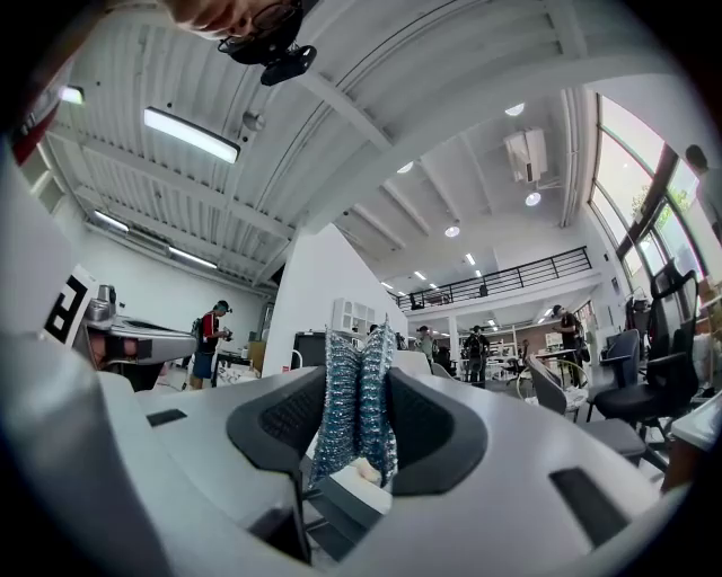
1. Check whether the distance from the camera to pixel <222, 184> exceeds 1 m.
Yes
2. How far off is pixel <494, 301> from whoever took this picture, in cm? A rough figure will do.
468 cm
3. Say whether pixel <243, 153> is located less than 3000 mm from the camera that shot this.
Yes
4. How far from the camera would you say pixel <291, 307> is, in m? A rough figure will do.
1.87 m
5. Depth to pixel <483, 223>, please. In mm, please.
5508 mm
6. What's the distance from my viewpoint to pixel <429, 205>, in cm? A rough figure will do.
591 cm
